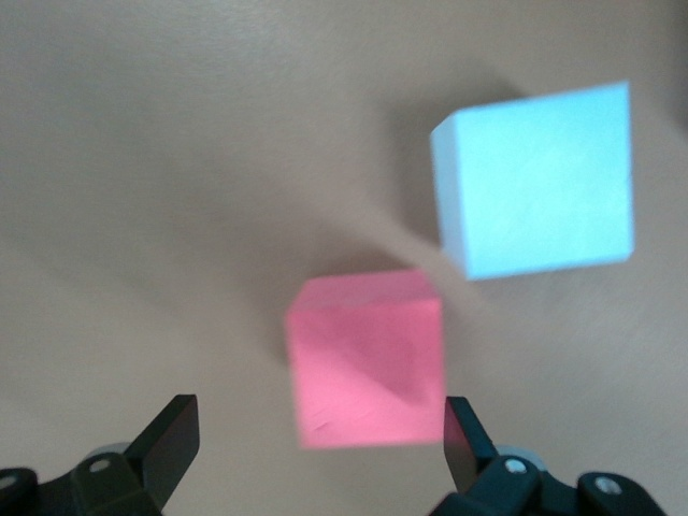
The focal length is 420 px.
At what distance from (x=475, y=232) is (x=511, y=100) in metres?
0.086

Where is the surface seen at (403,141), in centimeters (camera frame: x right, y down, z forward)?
(2.8, -5.9, 20.4)

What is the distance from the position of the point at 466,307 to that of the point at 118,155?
19.6 centimetres

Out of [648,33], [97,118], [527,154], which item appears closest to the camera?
[527,154]

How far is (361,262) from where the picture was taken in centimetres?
21.7

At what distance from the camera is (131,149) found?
0.695 ft

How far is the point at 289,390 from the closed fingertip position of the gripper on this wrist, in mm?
72

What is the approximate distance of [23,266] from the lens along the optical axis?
227 mm

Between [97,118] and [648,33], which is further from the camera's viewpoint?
[97,118]

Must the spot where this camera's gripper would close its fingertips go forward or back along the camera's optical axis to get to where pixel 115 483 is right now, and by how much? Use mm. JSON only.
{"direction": "back", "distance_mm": 66}

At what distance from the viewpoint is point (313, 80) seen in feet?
0.658

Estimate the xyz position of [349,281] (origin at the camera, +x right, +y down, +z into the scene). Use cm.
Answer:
(0.1, 0.9, 20.5)

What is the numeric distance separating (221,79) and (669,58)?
210 mm

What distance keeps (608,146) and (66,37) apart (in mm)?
247

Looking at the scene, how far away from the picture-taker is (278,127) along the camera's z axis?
0.675ft

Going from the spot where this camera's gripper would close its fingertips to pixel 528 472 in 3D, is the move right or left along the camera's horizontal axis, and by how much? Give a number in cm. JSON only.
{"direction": "right", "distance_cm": 5.5}

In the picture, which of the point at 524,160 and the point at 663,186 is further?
the point at 663,186

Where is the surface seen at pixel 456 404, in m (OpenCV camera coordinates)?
(0.037, 0.048, 0.140)

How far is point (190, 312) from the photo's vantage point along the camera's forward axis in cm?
22.7

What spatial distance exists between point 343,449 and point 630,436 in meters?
0.158

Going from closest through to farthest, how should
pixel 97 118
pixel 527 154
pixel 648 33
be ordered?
pixel 527 154, pixel 648 33, pixel 97 118

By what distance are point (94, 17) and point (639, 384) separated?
0.335 m

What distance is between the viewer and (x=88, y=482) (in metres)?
0.099

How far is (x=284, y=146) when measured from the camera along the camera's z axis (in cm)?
20.7

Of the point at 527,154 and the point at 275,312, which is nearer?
the point at 527,154

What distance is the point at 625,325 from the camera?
21.5 cm

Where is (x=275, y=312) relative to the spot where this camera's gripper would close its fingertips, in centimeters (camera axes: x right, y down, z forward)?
(-2.8, -3.6, 6.0)
